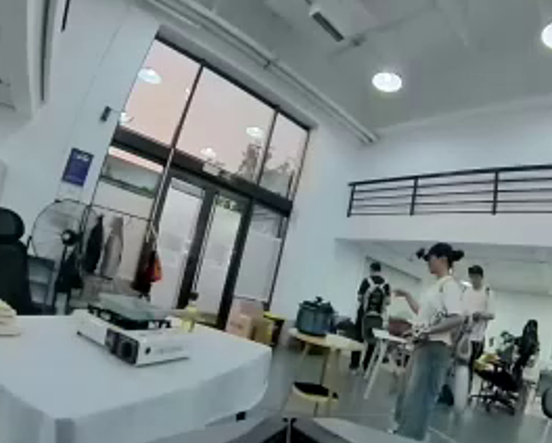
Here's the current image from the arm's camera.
> I'm trying to tell which is farther from the camera, the stove at (x=136, y=337) or the spot at pixel (x=136, y=232).
the spot at pixel (x=136, y=232)
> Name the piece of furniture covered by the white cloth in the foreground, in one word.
Table
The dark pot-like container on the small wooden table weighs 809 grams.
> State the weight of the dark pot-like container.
809 grams
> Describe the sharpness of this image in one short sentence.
The image is somewhat soft and blurry, with little fine detail.
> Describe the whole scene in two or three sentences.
This is a tilted view of a bright, high-ceilinged indoor space with tall windows, glass doors and a railed upper level. A white-covered table with a portable stove-like device stands in the foreground, and clothes hang on a rack near the doors. Several people are standing on the right, among tables and chairs.
